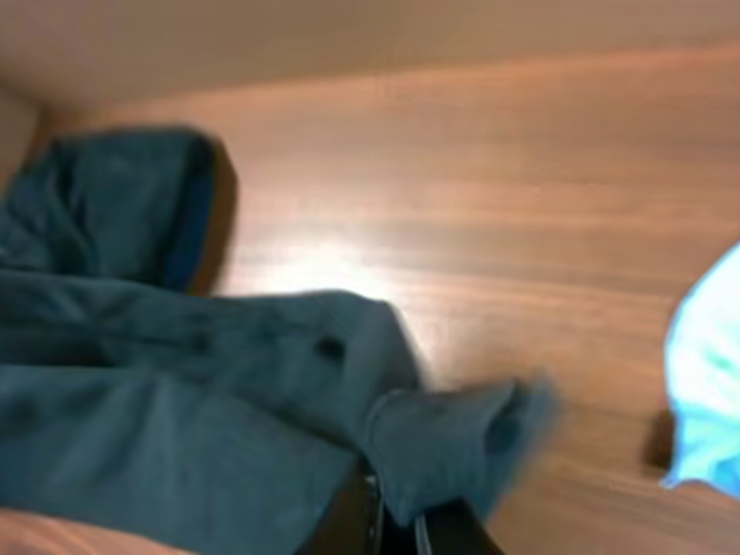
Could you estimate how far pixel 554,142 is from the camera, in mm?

About 458 mm

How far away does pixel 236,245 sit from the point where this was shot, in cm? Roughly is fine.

About 61 cm

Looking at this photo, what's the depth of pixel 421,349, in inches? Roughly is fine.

About 18 in

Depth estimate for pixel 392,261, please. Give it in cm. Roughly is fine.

About 50 cm

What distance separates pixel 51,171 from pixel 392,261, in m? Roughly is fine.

About 0.45 m

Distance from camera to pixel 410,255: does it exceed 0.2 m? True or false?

True

